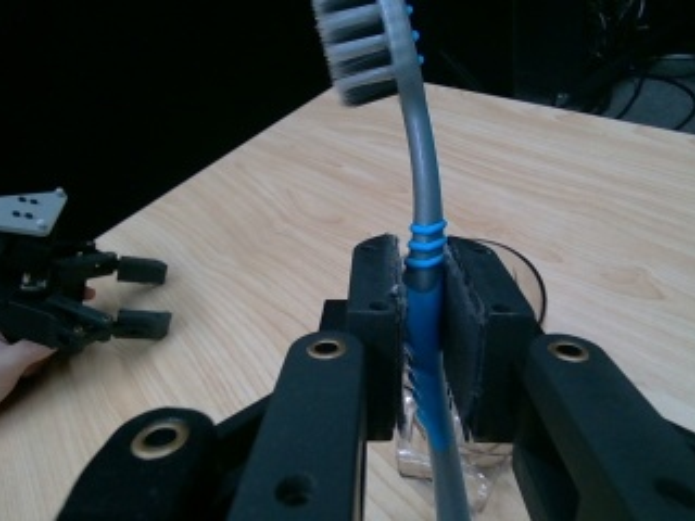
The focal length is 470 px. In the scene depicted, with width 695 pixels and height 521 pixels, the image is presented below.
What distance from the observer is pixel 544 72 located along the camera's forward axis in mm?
1473

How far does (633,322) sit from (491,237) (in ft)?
0.39

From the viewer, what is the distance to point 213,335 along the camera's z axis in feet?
1.25

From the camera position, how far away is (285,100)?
0.98 m

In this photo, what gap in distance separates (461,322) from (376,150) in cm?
44.2

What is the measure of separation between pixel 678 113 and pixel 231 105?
139.3 cm

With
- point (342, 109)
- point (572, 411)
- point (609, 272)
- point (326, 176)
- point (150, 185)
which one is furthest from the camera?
point (150, 185)

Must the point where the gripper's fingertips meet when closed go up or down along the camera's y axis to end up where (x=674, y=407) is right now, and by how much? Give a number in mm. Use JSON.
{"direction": "down", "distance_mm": 67}

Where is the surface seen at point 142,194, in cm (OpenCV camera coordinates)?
(-37.6, -12.2, 89.4)

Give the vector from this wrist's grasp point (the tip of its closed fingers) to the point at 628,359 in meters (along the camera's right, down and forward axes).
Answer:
(0.143, 0.048, 0.145)

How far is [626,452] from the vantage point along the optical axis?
0.168 feet

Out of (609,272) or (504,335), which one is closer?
(504,335)

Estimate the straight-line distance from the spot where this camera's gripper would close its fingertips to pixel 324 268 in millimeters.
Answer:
287

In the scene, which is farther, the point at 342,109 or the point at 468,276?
the point at 342,109

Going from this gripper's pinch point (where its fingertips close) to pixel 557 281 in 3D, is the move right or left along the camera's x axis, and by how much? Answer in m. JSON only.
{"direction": "right", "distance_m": 0.126}

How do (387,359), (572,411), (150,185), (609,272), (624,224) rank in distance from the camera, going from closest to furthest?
(572,411) < (387,359) < (609,272) < (624,224) < (150,185)

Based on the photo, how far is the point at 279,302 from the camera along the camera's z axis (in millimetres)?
383

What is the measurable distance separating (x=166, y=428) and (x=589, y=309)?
0.29 meters

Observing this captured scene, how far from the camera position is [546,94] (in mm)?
1517

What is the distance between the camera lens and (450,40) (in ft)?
4.72

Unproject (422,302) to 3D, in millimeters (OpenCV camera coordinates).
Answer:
(16, 9, 97)

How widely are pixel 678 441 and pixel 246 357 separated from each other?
325mm

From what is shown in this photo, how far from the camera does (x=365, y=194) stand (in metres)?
0.46

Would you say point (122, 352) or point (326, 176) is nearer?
point (122, 352)

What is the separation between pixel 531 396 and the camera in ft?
0.23

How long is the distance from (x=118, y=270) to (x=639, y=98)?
1739mm

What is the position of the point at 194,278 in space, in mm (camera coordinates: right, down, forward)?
(-140, 17, 444)
